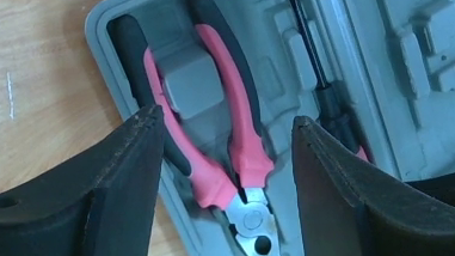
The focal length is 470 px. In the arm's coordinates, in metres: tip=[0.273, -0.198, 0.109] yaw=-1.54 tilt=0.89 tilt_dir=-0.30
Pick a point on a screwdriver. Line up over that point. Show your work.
Screwdriver: at (333, 117)
Going straight down, the gripper lands at: (167, 93)
Gap right in the picture ≈ 0.095 m
Gap up in the picture ≈ -0.016 m
Picture right, in the arm's axes = (cos(yaw), sin(yaw)) = (cos(-1.54), sin(-1.54)) = (0.031, -1.000)
Picture up, in the arm's axes = (-sin(yaw), cos(yaw)) = (1.000, 0.031)
Move = gap right * picture right + gap up * picture up = 0.095 * (0.031, -1.000) + (-0.016) * (1.000, 0.031) = (-0.013, -0.095) m
New position = tip + move = (0.273, -0.198) + (-0.013, -0.095) = (0.260, -0.293) m
Distance to move = sqrt((-0.013)^2 + (-0.095)^2) = 0.096 m
Already lined up (within 0.02 m)? 0.096 >= 0.02, so no
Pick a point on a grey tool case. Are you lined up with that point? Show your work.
Grey tool case: at (418, 13)
Going straight down, the gripper lands at: (167, 93)
Gap right in the picture ≈ 0.161 m
Gap up in the picture ≈ 0.044 m
Picture right, in the arm's axes = (cos(yaw), sin(yaw)) = (cos(-1.54), sin(-1.54)) = (0.031, -1.000)
Picture up, in the arm's axes = (-sin(yaw), cos(yaw)) = (1.000, 0.031)
Move = gap right * picture right + gap up * picture up = 0.161 * (0.031, -1.000) + 0.044 * (1.000, 0.031) = (0.049, -0.160) m
New position = tip + move = (0.273, -0.198) + (0.049, -0.160) = (0.322, -0.358) m
Distance to move = sqrt(0.049^2 + (-0.160)^2) = 0.167 m
Lined up (within 0.02 m)? 0.167 >= 0.02, so no
